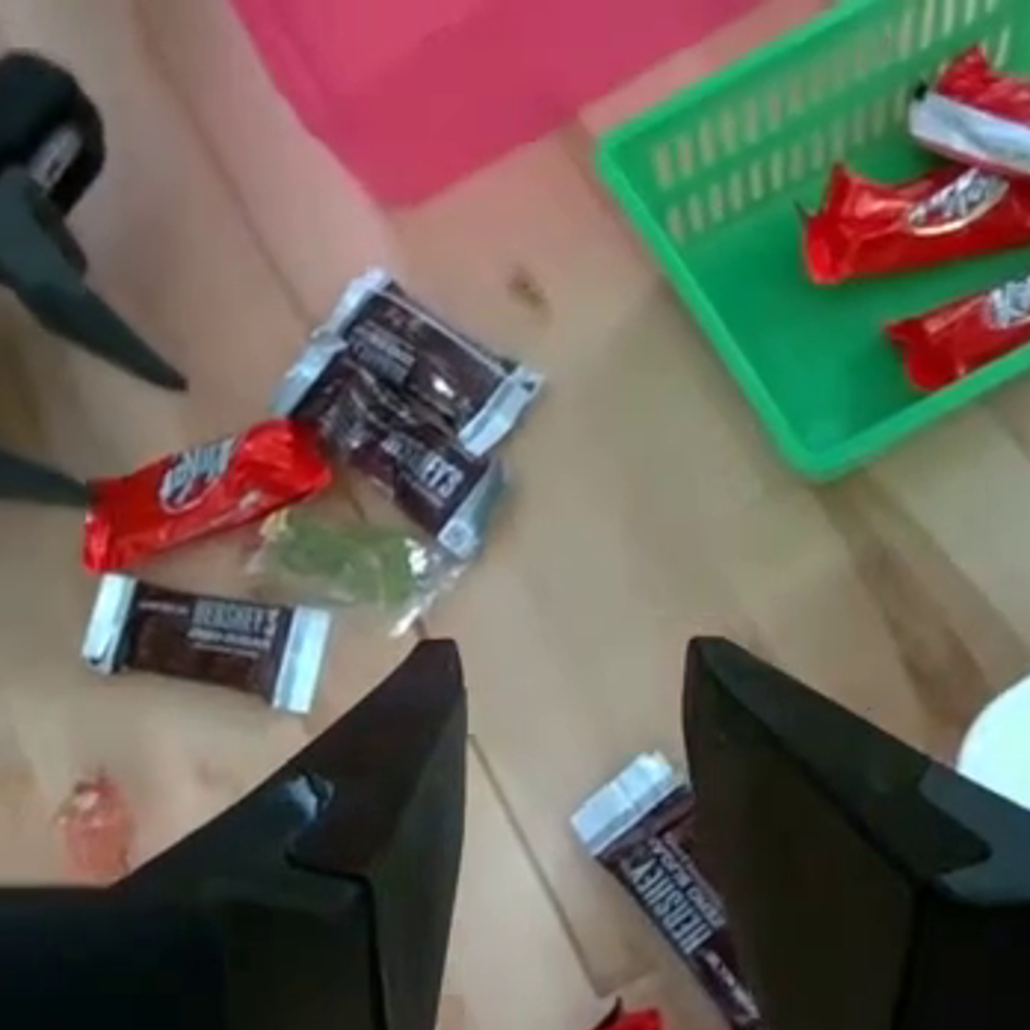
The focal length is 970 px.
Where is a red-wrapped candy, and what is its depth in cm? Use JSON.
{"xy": [963, 211], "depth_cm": 27.3}
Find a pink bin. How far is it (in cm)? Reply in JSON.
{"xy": [424, 84], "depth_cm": 29.1}
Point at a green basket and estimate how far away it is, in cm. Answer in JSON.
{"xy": [711, 164], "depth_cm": 27.9}
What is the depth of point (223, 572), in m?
0.312
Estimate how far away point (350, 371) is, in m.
0.311
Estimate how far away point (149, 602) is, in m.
0.309
